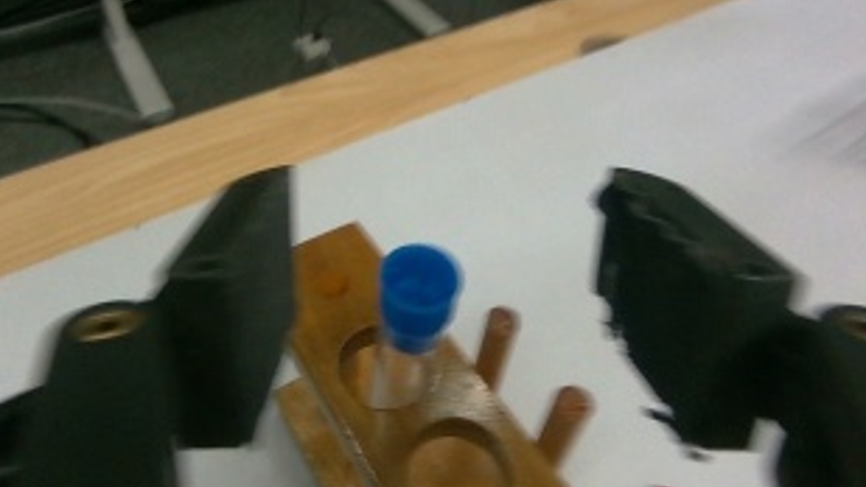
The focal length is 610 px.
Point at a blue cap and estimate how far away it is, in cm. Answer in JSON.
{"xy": [418, 270], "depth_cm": 12.0}
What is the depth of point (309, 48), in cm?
154.8
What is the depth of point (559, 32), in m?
0.474
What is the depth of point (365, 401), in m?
0.139
